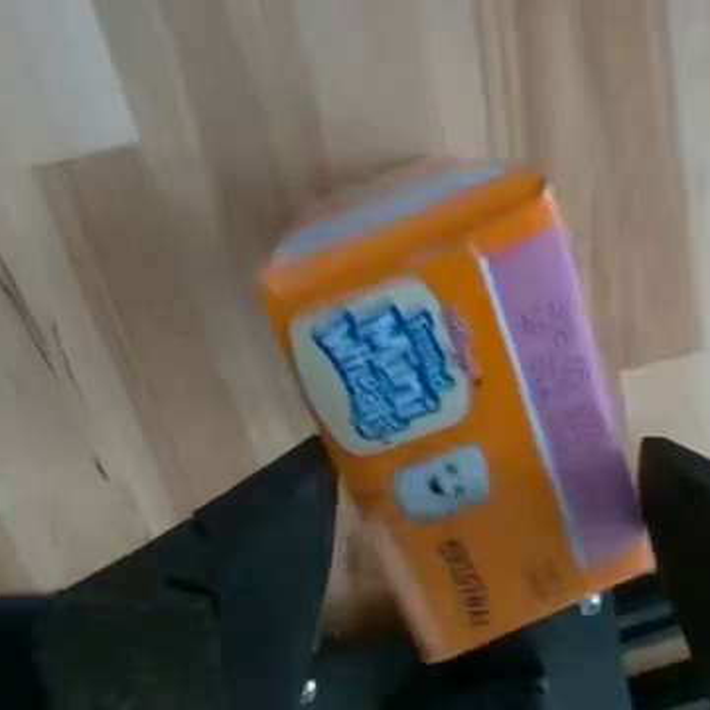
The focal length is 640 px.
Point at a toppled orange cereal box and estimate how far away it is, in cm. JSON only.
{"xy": [419, 284], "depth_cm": 8.1}
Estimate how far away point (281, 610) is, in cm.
7.3
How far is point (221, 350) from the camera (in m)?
0.205
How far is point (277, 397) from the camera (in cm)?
21.2
